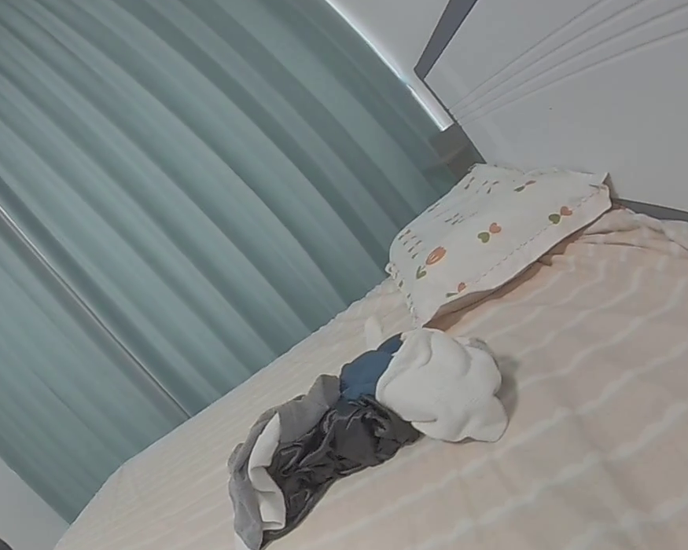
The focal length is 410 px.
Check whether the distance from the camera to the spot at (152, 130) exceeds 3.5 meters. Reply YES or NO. NO
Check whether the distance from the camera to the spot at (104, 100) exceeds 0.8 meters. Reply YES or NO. YES
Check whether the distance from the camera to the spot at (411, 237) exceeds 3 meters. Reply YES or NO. NO
